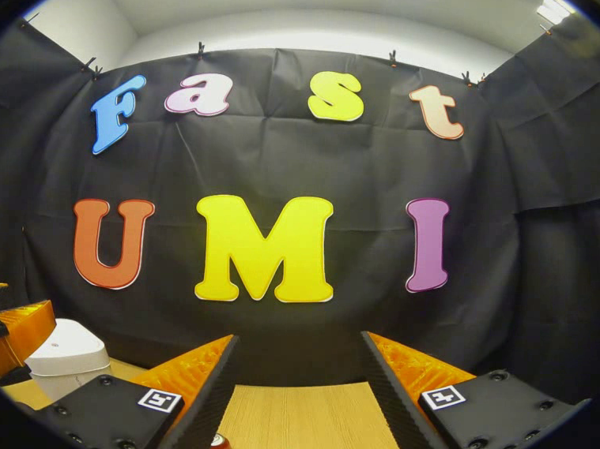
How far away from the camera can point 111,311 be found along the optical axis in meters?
0.557

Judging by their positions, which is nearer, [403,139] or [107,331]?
[107,331]

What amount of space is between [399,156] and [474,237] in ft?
1.319

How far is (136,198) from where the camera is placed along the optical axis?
0.621m

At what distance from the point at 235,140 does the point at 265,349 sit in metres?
0.676

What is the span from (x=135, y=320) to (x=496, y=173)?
138.7 cm

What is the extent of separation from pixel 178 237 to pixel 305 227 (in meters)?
0.340

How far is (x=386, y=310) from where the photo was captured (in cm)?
64.0

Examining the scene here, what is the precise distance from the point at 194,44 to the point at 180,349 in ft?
4.224

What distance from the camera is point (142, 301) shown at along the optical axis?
22.74 inches

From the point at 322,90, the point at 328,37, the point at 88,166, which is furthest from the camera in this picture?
the point at 328,37

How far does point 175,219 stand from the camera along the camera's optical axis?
2.045ft

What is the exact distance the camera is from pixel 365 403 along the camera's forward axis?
53.8 cm

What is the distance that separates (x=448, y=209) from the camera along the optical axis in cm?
70.0

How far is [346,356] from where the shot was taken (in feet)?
2.081

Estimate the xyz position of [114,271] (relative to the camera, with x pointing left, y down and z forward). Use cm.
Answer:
(53.9, 15.4, 57.6)

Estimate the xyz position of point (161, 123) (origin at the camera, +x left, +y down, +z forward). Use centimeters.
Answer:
(44.7, -37.0, 66.6)

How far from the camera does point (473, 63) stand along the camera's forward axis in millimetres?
981

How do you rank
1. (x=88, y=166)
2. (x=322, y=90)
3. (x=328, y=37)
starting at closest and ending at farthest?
(x=88, y=166) → (x=322, y=90) → (x=328, y=37)

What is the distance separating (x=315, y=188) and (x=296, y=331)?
439 mm

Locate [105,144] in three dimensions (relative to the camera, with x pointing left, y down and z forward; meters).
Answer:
(0.641, -0.297, 0.608)

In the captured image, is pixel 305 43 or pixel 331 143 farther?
pixel 305 43

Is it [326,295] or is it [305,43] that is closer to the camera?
[326,295]
